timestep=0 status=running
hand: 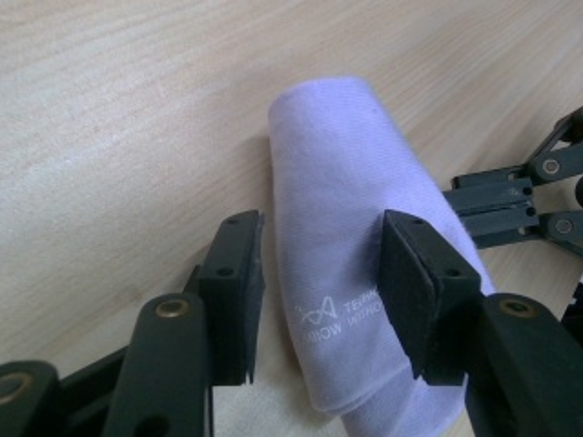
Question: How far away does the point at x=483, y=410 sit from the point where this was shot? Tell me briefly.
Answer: About 0.063 metres.

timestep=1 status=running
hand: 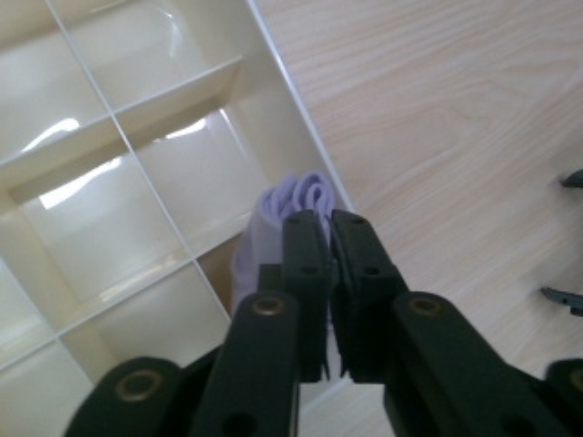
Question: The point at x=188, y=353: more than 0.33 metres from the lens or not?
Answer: No.

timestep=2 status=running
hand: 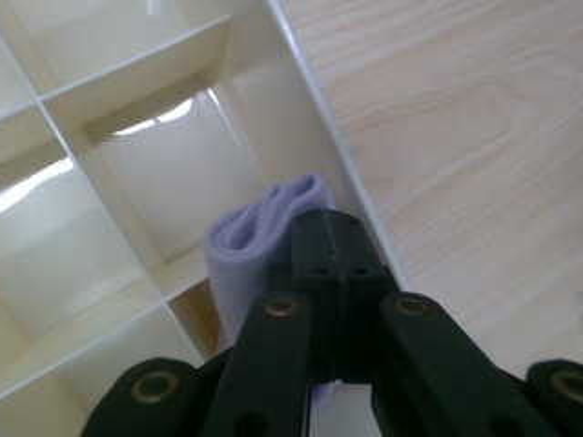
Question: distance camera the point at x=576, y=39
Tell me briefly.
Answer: Looks like 0.215 metres.

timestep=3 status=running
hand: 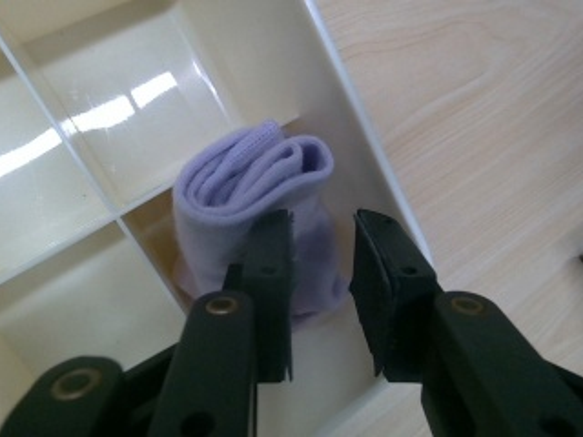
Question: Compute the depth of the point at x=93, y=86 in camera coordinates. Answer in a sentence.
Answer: The point at x=93, y=86 sits about 0.136 metres away.

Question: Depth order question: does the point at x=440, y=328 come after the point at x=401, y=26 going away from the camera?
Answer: No.

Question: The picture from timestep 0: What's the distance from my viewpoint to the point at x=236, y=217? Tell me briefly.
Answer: 0.090 metres from the camera.

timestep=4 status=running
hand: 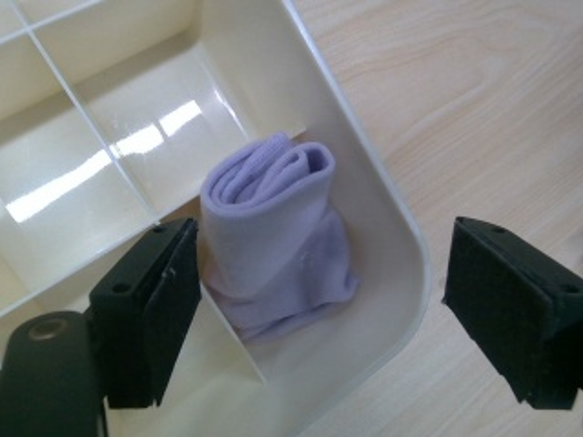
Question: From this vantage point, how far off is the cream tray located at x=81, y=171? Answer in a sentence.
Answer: It's 0.154 metres away.

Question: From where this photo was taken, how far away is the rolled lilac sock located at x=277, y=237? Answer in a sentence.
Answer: I'd say 0.119 metres.

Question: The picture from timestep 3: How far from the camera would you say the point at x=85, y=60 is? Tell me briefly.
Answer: Close to 0.135 metres.

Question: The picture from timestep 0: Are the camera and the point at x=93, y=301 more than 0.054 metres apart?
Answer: Yes.

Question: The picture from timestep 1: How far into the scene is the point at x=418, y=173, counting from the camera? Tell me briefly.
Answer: 0.250 metres or so.

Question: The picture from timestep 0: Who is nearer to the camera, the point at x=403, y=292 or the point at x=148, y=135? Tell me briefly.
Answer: The point at x=403, y=292, I think.

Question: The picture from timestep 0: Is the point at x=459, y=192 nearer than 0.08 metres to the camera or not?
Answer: No.

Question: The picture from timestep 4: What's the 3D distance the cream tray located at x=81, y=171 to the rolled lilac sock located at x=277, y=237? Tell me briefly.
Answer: Just about 0.090 metres.

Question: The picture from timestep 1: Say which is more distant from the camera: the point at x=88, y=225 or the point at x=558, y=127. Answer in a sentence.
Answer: The point at x=558, y=127 lies farther out.

